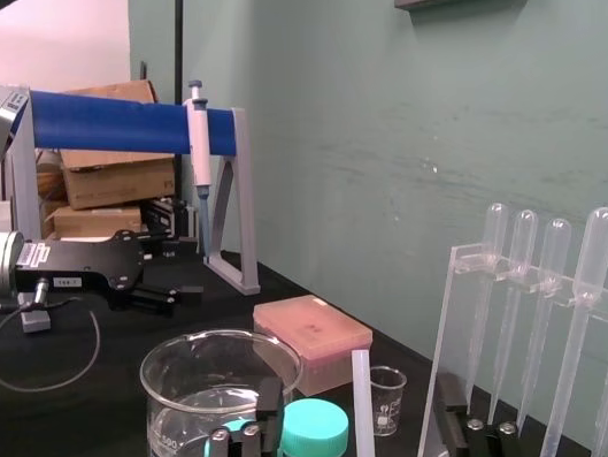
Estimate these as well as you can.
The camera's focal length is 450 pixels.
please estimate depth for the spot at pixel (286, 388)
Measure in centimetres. 25.2 centimetres
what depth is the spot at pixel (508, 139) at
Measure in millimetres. 702 millimetres
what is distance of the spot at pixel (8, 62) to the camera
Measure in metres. 2.175 metres
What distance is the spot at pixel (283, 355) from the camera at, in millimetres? 298 millimetres
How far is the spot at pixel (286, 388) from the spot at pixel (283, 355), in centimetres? 4.6 centimetres
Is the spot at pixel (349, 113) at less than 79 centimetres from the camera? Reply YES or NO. NO
